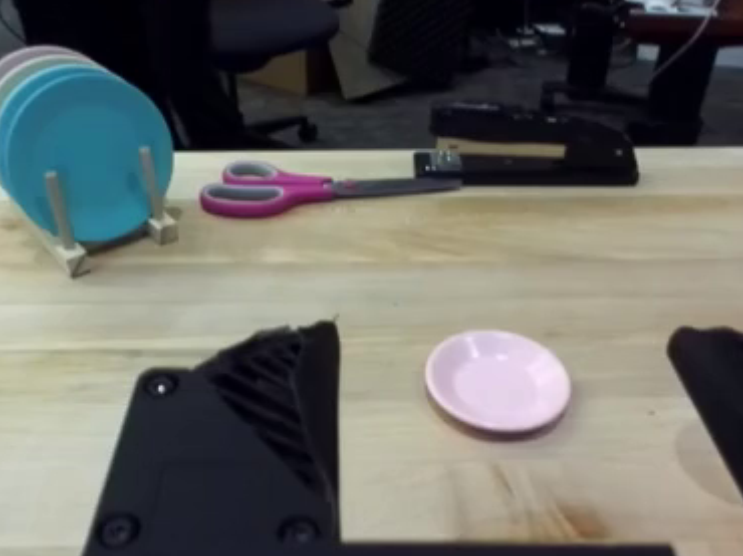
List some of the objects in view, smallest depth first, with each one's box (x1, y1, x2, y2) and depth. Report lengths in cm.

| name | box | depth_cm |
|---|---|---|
| small pink plate | [426, 331, 572, 436] | 41.2 |
| pink scissors | [199, 161, 462, 219] | 57.6 |
| black stapler | [414, 102, 639, 187] | 58.7 |

